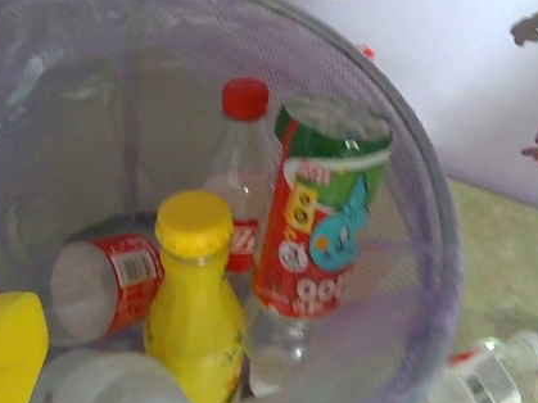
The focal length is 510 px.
Compare the red label at (132, 258) with the cap at (193, 227): which one is closer to the camera?
cap

Compare the cartoon-labelled bottle at (335, 143) with the yellow bottle at (193, 330): which one is closer to the camera?
cartoon-labelled bottle

I'm curious how long the cartoon-labelled bottle at (335, 143) is. Report lengths in cm.
16.7

Let's figure out how wide the cap at (193, 227) is. Report lengths in cm.
4.1

Planning a pinch grasp: is the cartoon-labelled bottle at (335, 143) narrower than the 10 centimeters finger gap? (Y/N)
Y

